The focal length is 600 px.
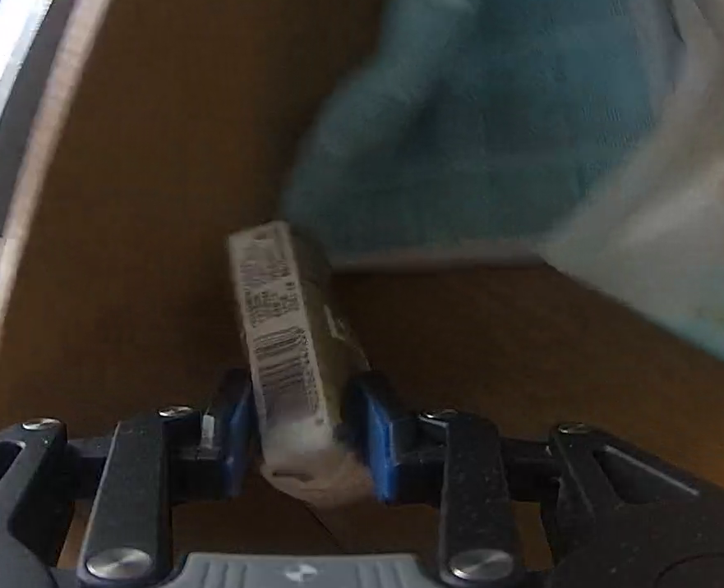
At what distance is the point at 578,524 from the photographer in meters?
0.072

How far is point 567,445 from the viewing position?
0.279 ft

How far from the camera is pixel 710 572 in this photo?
0.056 meters

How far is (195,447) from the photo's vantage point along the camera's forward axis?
0.304ft

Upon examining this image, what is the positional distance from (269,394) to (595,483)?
0.062 metres

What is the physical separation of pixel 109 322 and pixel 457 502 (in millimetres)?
90

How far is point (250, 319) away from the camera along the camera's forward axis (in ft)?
0.395

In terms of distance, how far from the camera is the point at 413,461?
90 mm

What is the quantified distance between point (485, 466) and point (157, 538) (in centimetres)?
4.3

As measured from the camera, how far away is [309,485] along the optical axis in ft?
0.374

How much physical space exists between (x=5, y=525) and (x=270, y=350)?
64 millimetres

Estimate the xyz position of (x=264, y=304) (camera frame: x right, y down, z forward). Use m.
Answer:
(-0.019, 0.002, 0.122)

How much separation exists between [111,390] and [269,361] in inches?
1.82

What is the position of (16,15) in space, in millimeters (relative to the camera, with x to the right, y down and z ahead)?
(-600, -483, 874)

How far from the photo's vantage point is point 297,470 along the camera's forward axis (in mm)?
111

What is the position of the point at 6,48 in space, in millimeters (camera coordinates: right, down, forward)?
(-613, -423, 881)

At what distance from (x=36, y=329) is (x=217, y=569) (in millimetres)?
81

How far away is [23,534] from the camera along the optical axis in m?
0.064
